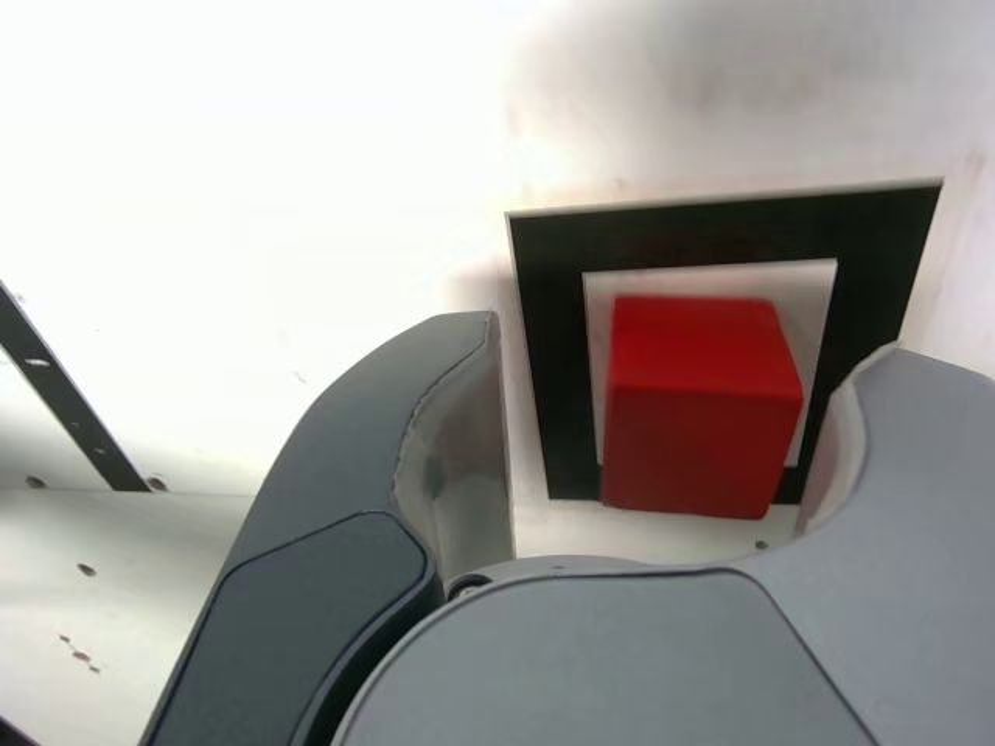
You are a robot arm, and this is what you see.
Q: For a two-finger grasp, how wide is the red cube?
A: It's about 4.0 centimeters across.
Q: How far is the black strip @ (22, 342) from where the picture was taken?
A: That's 21.2 centimeters.
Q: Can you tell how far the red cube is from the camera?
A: The red cube sits about 12.9 centimeters away.
